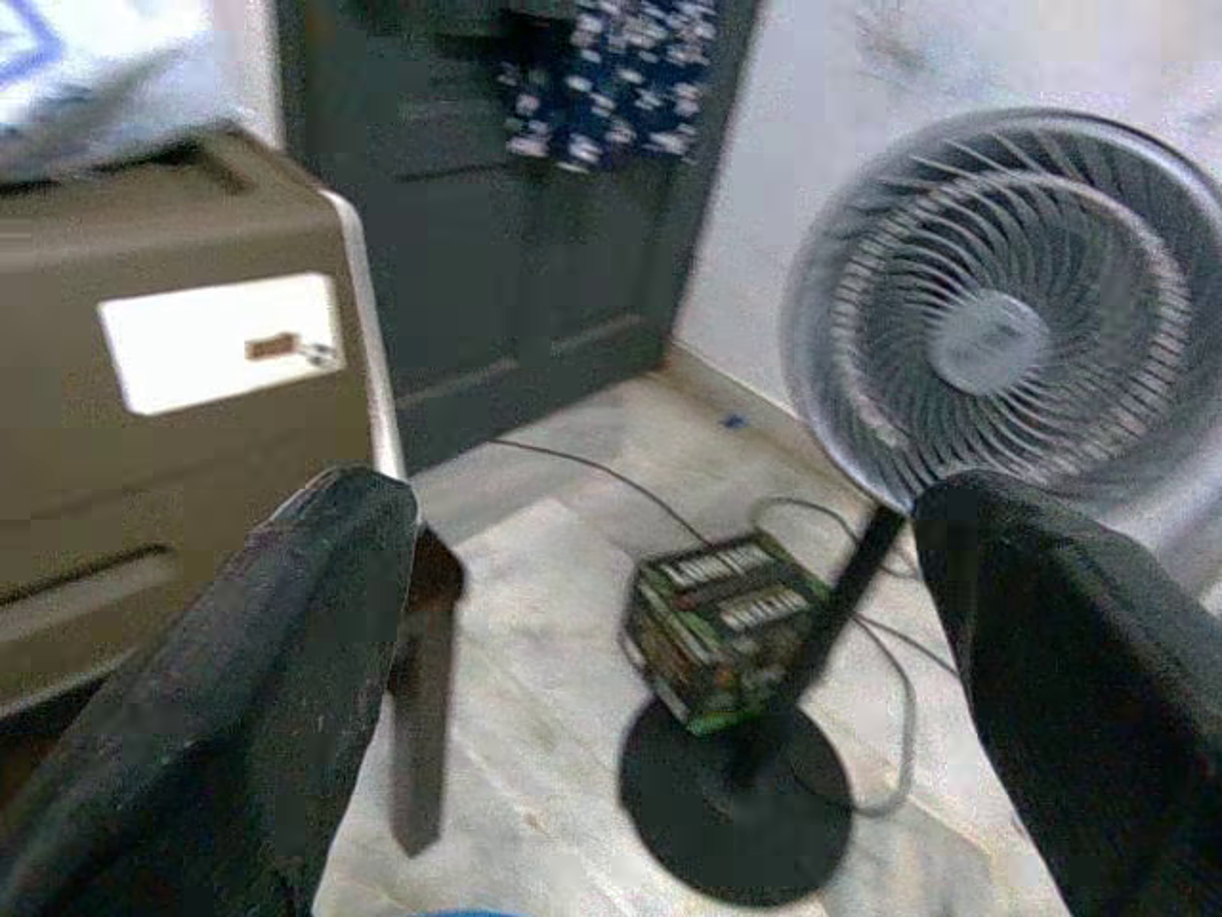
**Question:** I'd like the distance from the camera to the dark cabinet at (533, 191).
[A] 112.5cm
[B] 52.0cm
**Answer:** A

**Question:** The pale label at (220, 342) width?
[A] 5.1cm
[B] 0.5cm
[C] 2.4cm
[D] 1.1cm
**Answer:** A

**Question:** Is the standing fan at (991, 342) farther from the camera than the small dark green box at (724, 623), or is it the other way around?
[A] the small dark green box
[B] the standing fan
**Answer:** A

**Question:** What's the 3D distance the pale label at (220, 342) to the small dark green box at (724, 623)?
[A] 70.8cm
[B] 36.7cm
**Answer:** A

**Question:** How far does the pale label at (220, 342) extend at its longest?
[A] 5.1cm
[B] 19.6cm
[C] 10.0cm
[D] 2.6cm
**Answer:** C

